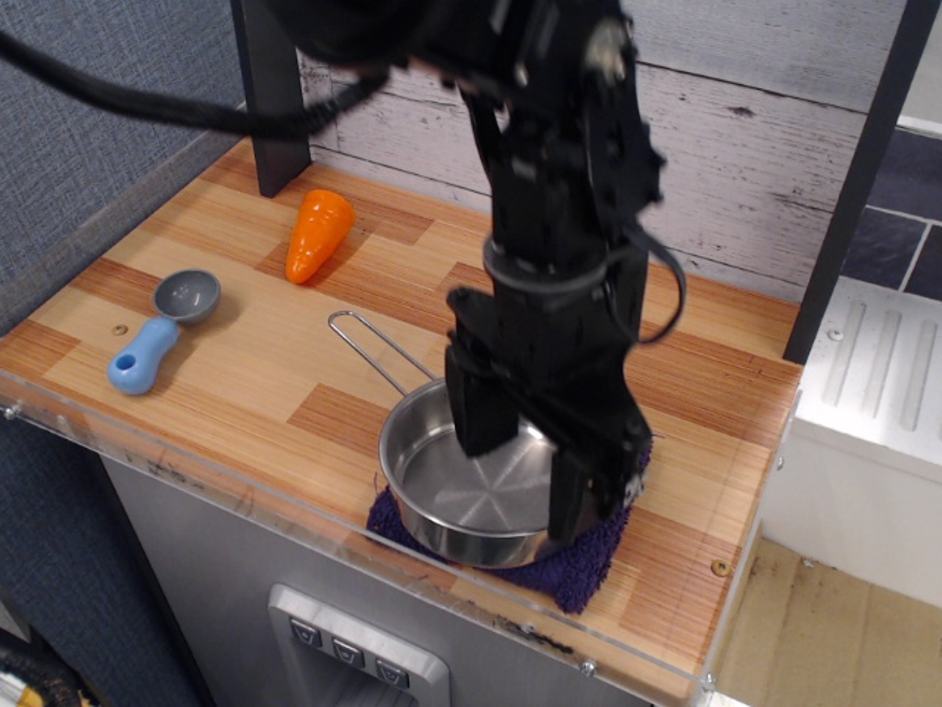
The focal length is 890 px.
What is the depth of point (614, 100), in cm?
23.7
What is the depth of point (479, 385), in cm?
34.3
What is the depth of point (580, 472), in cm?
29.1
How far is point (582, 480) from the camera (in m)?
0.294
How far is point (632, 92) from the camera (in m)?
0.243
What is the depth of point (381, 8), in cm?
16.6
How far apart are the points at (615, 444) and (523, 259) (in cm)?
6.8
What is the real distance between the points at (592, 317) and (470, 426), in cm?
8.2
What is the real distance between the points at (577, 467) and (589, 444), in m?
0.010
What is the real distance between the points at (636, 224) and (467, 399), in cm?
9.5
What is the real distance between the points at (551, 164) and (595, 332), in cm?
6.8
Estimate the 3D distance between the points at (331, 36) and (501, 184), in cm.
10.0
